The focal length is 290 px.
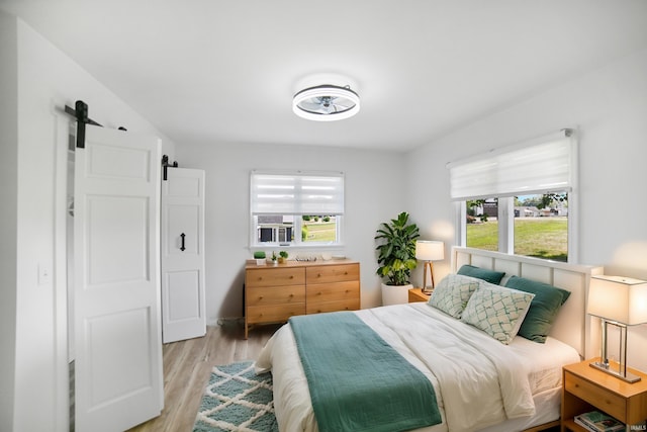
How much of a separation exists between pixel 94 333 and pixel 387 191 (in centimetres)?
374

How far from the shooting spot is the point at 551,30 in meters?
1.57

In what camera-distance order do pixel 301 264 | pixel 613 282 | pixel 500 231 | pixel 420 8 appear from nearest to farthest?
pixel 420 8
pixel 613 282
pixel 500 231
pixel 301 264

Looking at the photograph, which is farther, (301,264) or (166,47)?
(301,264)

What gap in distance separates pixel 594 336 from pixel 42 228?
3500 millimetres

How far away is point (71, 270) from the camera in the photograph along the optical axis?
185cm

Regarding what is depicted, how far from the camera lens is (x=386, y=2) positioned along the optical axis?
4.45ft

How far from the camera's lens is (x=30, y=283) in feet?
5.04

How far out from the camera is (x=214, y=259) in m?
3.87

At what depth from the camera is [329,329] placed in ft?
7.61

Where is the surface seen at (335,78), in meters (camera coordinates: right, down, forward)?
(0.08, -0.99, 2.07)

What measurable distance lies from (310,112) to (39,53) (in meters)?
1.66

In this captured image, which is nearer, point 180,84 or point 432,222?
point 180,84

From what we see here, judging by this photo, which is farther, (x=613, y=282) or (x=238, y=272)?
(x=238, y=272)

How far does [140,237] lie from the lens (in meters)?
2.06

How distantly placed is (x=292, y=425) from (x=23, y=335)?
1460 mm

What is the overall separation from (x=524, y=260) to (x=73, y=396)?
11.4 ft

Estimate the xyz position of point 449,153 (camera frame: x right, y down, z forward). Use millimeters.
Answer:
(1537, -765, 3504)

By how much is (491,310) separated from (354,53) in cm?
208

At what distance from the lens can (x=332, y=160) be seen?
4.23 meters

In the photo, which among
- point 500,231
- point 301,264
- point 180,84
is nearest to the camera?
point 180,84

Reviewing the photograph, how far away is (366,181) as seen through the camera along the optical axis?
4352mm

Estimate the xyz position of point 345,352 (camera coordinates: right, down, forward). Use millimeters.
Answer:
(146, 918, 1931)
